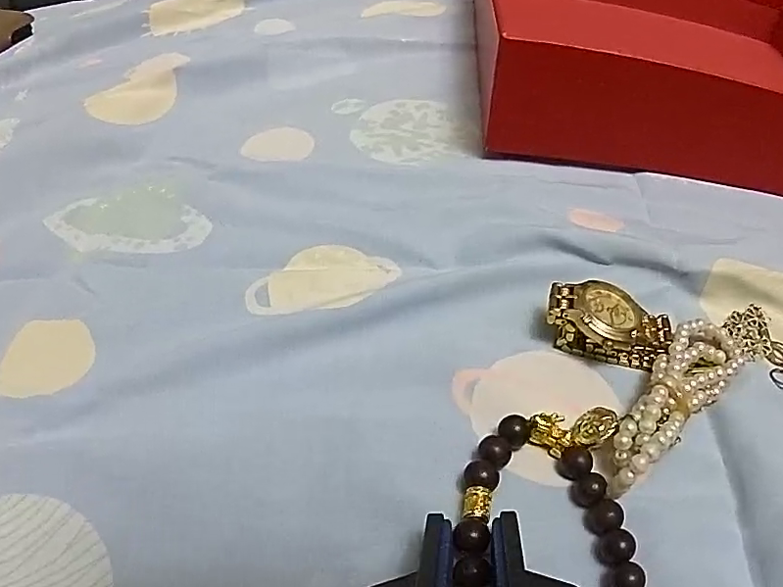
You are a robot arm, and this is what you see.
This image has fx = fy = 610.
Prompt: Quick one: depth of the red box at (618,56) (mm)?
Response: 189 millimeters

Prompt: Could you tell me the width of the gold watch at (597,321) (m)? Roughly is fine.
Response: 0.02 meters

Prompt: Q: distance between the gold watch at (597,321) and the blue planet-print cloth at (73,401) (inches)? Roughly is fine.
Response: 6 inches

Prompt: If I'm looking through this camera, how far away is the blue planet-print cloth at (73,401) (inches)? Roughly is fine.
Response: 5 inches

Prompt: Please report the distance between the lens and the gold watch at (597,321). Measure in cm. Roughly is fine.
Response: 16 centimeters

